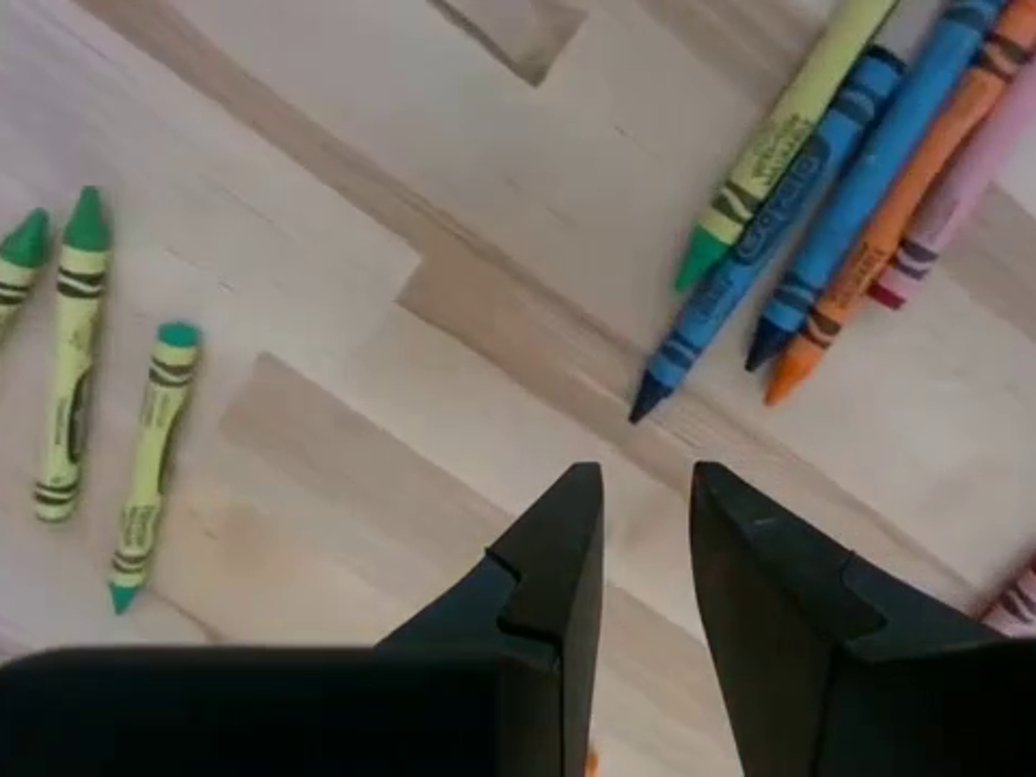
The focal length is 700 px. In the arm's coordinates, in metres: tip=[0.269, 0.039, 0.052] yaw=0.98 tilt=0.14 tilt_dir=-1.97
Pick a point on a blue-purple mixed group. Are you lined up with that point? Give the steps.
Blue-purple mixed group: at (855, 150)
Where the gripper would land: (672, 376)
Error right in the picture ~ 0.035 m
Error up in the picture ~ 0.049 m
Picture right, in the arm's axes = (cos(yaw), sin(yaw)) = (cos(0.98), sin(0.98)) = (0.557, 0.830)
Picture up, in the arm's axes = (-sin(yaw), cos(yaw)) = (-0.830, 0.557)
Move = error right * picture right + error up * picture up = 0.035 * (0.557, 0.830) + 0.049 * (-0.830, 0.557) = (-0.021, 0.056) m
New position = tip + move = (0.269, 0.039) + (-0.021, 0.056) = (0.248, 0.095) m
Distance to move = sqrt((-0.021)**2 + 0.056**2) = 0.060 m
Lined up (within 0.02 m)? 0.060 >= 0.02, so no
